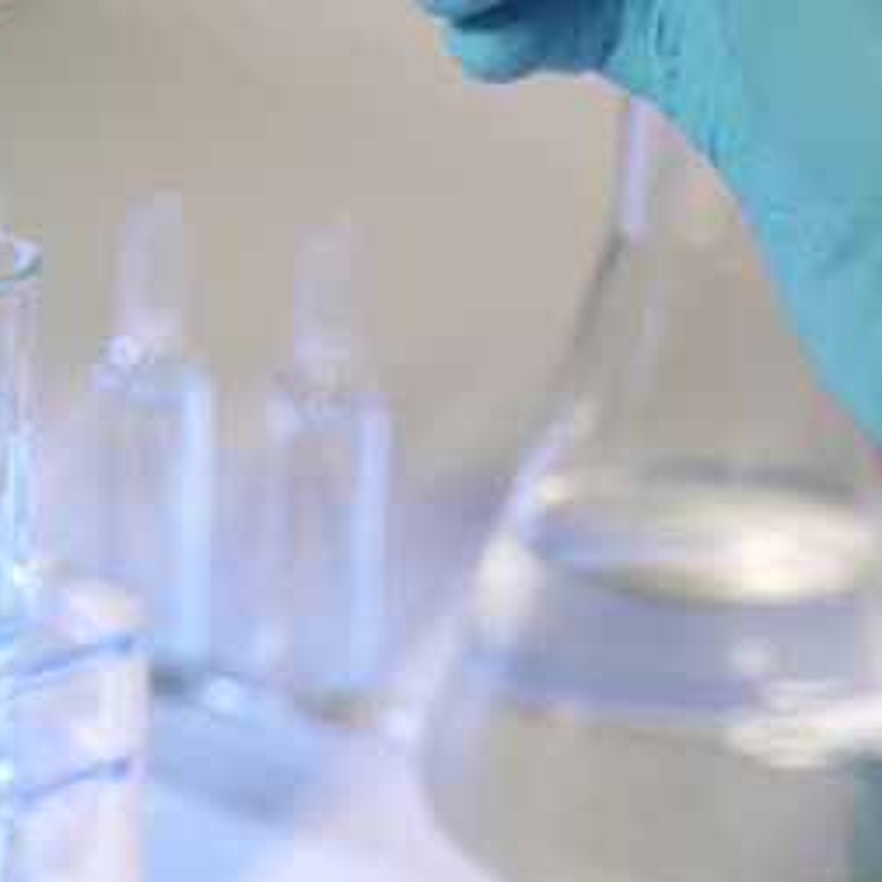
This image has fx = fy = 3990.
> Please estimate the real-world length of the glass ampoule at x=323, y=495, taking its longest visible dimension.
0.079 metres.
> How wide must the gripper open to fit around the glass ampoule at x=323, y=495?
0.021 metres.
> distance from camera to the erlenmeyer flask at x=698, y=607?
0.596 metres.
